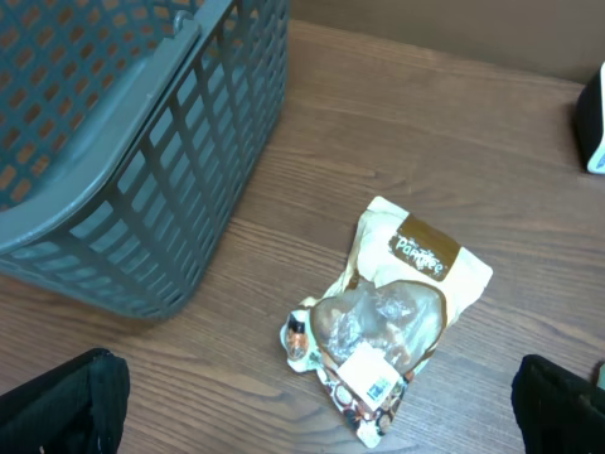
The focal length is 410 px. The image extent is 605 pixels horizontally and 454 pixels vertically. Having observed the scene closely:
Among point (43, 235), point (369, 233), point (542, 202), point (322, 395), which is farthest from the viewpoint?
point (542, 202)

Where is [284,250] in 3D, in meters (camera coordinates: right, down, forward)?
(-0.020, 0.027, 0.472)

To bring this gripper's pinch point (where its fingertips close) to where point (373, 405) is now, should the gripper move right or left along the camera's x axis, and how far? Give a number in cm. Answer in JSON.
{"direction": "right", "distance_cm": 6.3}

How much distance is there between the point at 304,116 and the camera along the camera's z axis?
1.865 ft

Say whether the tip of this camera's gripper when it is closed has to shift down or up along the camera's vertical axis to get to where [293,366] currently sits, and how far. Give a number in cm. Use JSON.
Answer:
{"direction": "down", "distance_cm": 9.6}

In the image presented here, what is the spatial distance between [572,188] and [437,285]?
0.24 m

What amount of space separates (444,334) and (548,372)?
0.36 metres

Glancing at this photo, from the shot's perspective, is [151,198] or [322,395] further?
[322,395]

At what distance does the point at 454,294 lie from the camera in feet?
1.38

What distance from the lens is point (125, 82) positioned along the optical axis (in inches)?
23.01

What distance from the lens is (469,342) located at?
414 mm

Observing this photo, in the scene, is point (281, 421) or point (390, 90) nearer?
point (281, 421)

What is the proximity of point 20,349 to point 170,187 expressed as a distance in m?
0.29

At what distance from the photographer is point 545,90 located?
575 mm

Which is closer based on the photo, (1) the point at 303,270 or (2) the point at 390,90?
(1) the point at 303,270

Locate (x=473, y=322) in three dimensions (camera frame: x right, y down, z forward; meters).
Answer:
(0.180, 0.100, 0.424)

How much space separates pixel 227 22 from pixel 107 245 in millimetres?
192

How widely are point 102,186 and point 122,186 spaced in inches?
1.87

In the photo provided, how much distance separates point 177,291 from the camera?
0.38 metres

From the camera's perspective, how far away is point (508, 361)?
0.40m

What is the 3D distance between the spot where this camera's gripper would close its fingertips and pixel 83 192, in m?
0.15

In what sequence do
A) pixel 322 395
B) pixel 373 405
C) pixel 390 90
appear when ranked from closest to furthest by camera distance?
pixel 373 405, pixel 322 395, pixel 390 90

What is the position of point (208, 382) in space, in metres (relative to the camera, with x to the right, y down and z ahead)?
(-0.093, 0.154, 0.408)

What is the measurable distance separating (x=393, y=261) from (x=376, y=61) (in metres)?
0.34

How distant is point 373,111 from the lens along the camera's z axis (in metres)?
0.57

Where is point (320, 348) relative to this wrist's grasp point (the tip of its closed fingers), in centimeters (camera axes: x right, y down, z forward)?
(1.5, 7.9, 28.6)

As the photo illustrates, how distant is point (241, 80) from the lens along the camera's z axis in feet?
1.17
